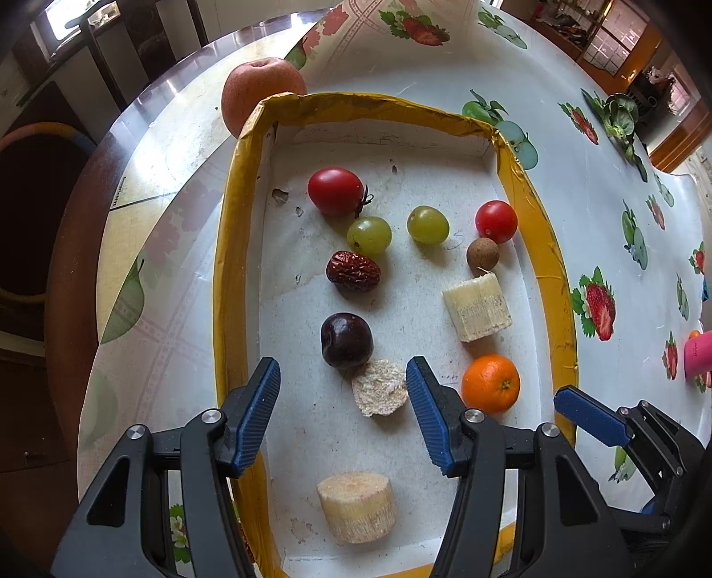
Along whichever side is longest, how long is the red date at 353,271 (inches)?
1.2 in
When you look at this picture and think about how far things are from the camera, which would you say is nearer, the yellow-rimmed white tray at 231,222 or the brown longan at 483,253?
The yellow-rimmed white tray
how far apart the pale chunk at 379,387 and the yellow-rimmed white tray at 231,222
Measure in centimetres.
10.7 cm
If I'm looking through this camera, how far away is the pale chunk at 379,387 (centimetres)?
13.1 cm
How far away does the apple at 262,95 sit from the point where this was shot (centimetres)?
14.5 cm
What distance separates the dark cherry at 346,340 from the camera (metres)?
0.128 m
